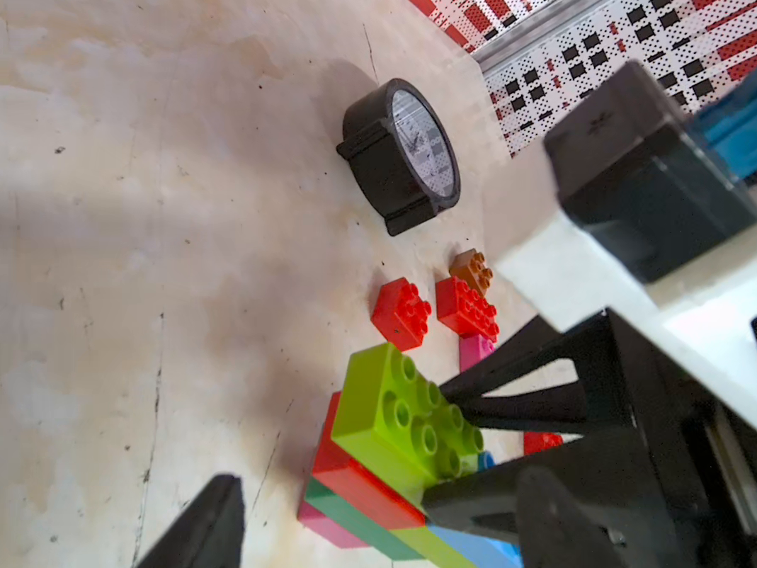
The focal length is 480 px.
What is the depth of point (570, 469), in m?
0.143
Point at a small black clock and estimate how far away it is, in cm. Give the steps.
Pixel: (401, 156)
Opposite edges: (364, 96), (437, 215)
Size in the image = √((437 − 364)² + (215 − 96)²) = 140 px
Actual size ≈ 9.8 cm
Distance = focal length × actual size ÷ size in the image = 480 × 9.8 ÷ 140 = 33.6 cm
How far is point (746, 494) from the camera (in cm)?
12.0
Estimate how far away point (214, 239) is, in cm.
22.8
